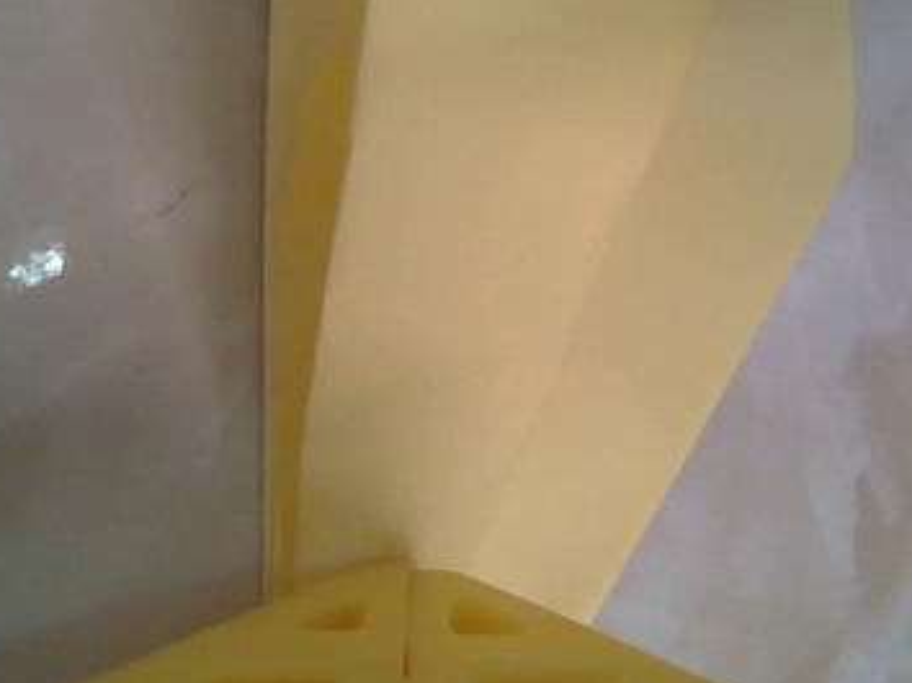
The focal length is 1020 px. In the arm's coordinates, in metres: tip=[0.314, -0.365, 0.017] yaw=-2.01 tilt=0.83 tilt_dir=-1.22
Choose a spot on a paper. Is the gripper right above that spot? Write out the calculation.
Paper: pixel (573, 140)
Going straight down, the gripper lands at: (382, 611)
Gap right in the picture: about 0.023 m
Gap up in the picture: about 0.048 m
Picture right, in the arm's axes = (cos(yaw), sin(yaw)) = (cos(-2.01), sin(-2.01)) = (-0.425, -0.905)
Picture up, in the arm's axes = (-sin(yaw), cos(yaw)) = (0.905, -0.425)
Move = gap right * picture right + gap up * picture up = 0.023 * (-0.425, -0.905) + 0.048 * (0.905, -0.425) = (0.034, -0.041) m
New position = tip + move = (0.314, -0.365) + (0.034, -0.041) = (0.348, -0.406) m
Distance to move = sqrt(0.034^2 + (-0.041)^2) = 0.053 m
Lined up (within 0.02 m)? 0.053 >= 0.02, so no
